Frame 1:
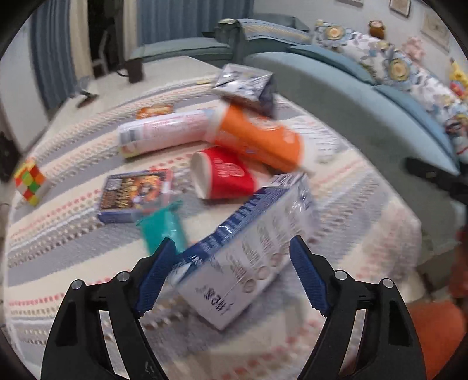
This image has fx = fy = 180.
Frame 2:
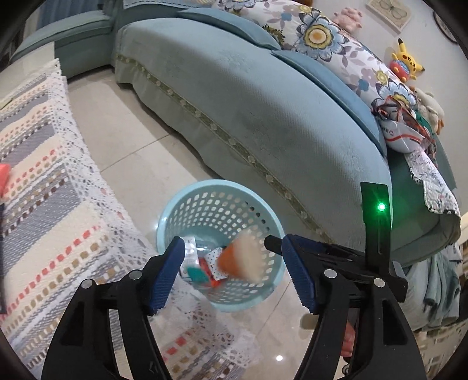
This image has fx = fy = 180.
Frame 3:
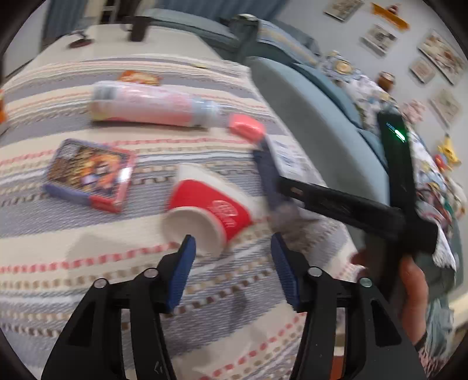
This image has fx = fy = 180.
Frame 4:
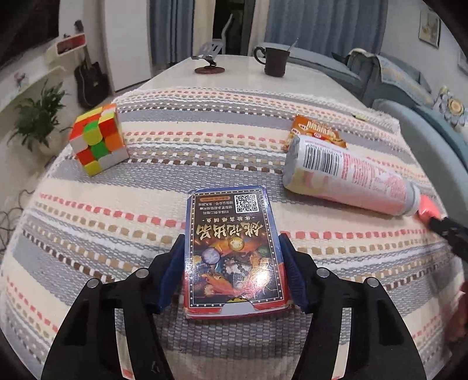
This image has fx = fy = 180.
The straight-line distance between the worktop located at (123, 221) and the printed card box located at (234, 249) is 10 cm.
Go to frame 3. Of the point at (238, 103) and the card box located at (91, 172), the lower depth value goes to the card box located at (91, 172).
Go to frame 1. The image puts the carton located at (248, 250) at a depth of 11 cm.
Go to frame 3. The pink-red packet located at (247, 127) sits 26 cm from the camera.
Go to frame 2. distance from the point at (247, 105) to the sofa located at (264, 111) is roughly 5 cm
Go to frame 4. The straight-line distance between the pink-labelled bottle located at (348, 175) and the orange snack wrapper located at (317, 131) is 13 cm.
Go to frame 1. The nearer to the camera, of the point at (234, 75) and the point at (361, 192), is the point at (234, 75).
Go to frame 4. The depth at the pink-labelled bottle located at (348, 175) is 12 cm.
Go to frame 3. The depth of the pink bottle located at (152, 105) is 17 cm.
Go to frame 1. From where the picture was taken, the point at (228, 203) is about 19 cm away.
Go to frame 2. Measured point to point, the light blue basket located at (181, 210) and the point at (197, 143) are 36 cm apart.
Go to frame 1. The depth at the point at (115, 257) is 14 cm.
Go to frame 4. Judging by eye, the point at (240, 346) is 8 cm from the camera.
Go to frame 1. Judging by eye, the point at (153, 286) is 7 cm from the camera.
